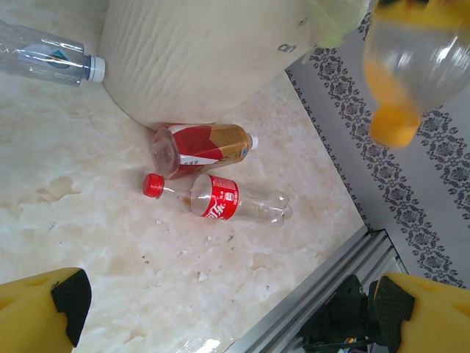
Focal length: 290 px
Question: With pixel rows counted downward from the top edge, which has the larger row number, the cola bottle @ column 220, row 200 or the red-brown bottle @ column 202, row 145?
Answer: the cola bottle

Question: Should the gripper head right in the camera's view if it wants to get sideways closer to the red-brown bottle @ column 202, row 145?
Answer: no

